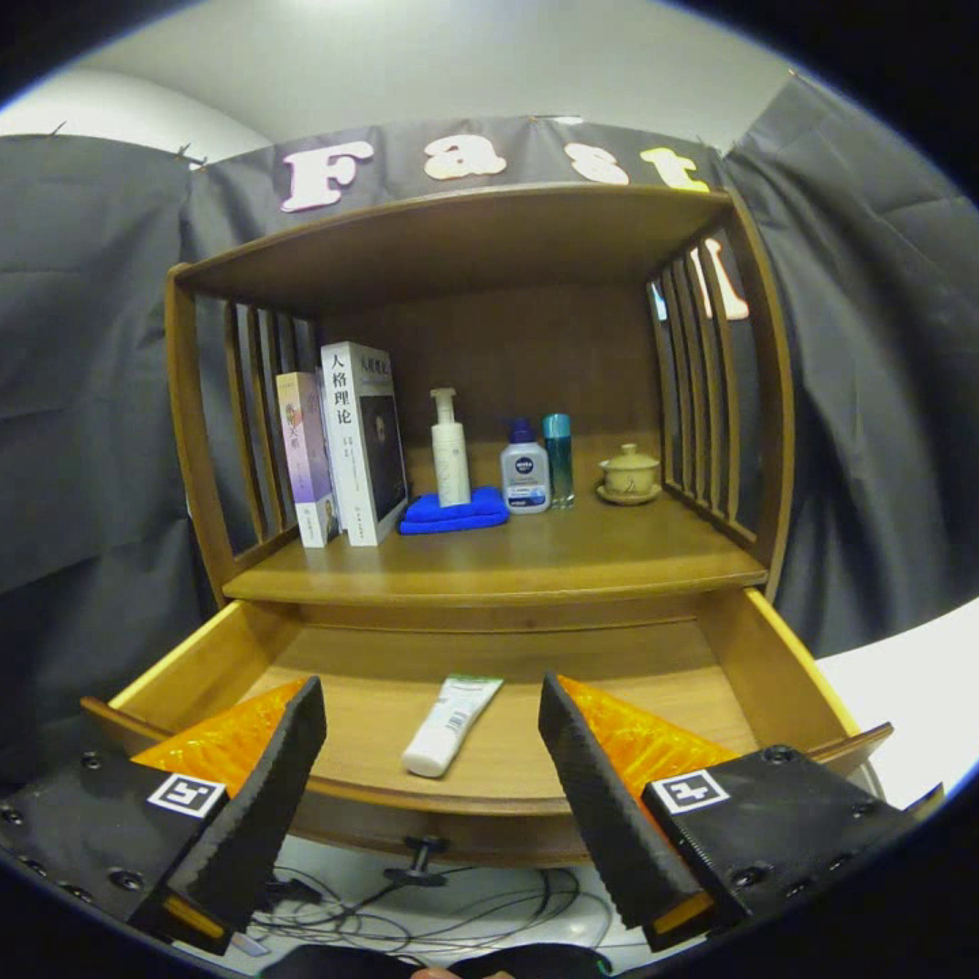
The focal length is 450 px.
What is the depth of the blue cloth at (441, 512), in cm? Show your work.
Physical span ≈ 12.5 cm
Edges: (403, 517), (504, 504)
Span in pixels = √((504 − 403)² + (517 − 504)²) = 102 px
Depth = focal length × physical span / span in pixels = 450 × 12.5 / 102 = 55.1 cm
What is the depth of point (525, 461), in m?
0.553
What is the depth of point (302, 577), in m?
0.438
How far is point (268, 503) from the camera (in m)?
0.547
